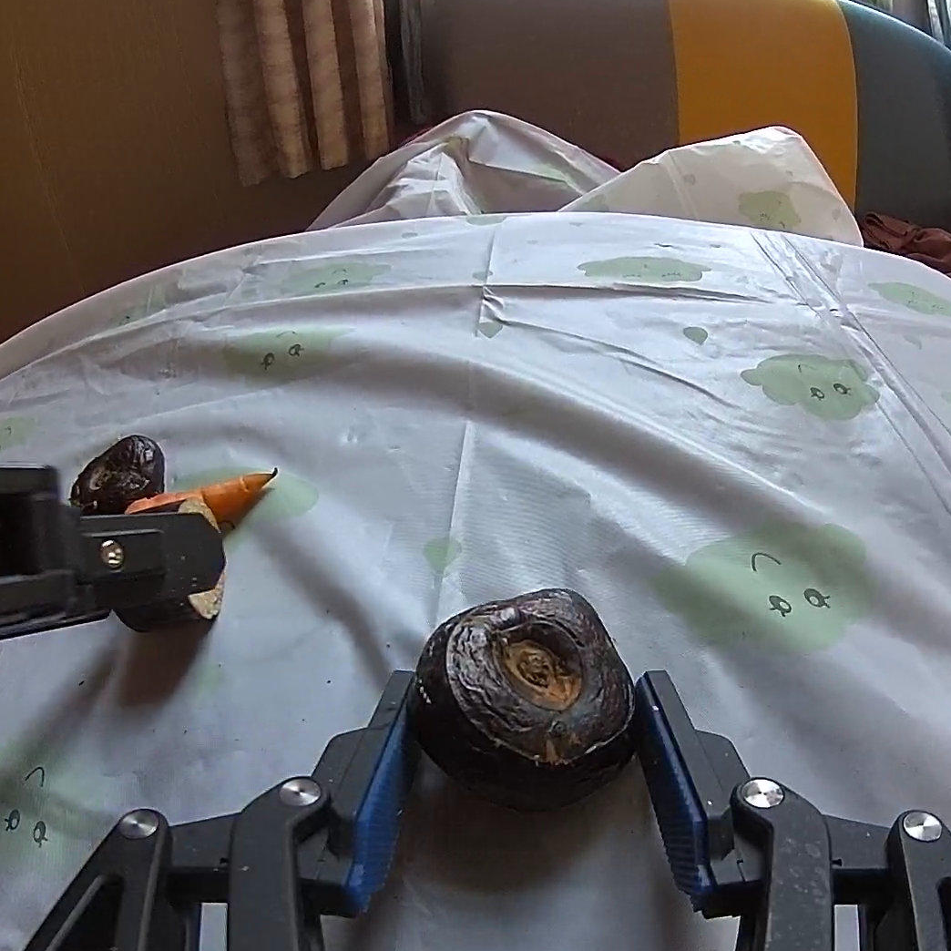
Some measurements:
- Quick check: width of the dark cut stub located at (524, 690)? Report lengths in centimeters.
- Around 4.3 centimeters.
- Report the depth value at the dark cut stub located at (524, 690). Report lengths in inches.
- Around 4.1 inches.
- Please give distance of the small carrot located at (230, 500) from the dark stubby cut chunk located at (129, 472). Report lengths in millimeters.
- Around 47 millimeters.
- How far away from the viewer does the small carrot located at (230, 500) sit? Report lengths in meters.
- Around 0.168 meters.
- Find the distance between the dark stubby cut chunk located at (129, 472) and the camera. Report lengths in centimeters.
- Around 16.5 centimeters.
